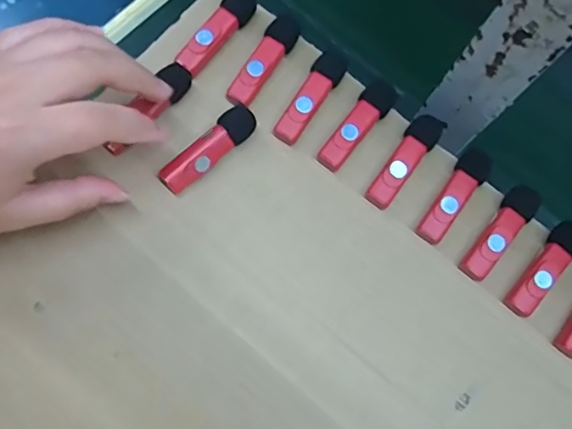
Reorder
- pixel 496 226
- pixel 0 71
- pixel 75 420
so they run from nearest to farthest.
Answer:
pixel 0 71 < pixel 75 420 < pixel 496 226

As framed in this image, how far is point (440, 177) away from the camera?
34.1cm

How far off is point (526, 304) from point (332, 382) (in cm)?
11.9

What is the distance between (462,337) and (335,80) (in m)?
0.171

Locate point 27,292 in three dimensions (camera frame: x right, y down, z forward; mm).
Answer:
(-140, 43, 305)

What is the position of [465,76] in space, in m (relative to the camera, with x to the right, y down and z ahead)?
(0.106, -0.081, 0.330)

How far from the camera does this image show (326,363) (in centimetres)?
31.4

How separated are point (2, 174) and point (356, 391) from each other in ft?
0.691

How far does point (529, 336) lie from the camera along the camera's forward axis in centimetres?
32.5

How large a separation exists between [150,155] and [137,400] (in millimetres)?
139

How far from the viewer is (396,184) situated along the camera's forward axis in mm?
327

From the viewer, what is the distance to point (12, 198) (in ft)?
0.847

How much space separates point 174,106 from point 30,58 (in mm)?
95

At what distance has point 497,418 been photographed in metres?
0.312

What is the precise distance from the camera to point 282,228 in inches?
12.97

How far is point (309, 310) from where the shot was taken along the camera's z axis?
0.319 meters

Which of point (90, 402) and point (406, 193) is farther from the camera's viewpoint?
point (406, 193)

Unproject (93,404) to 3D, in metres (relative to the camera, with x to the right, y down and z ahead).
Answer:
(-0.103, 0.102, 0.299)

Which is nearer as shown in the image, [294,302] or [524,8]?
[524,8]

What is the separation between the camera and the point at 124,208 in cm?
32.2

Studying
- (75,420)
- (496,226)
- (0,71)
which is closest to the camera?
(0,71)

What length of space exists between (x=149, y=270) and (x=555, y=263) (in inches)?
9.14

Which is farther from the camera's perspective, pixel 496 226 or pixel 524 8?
pixel 496 226
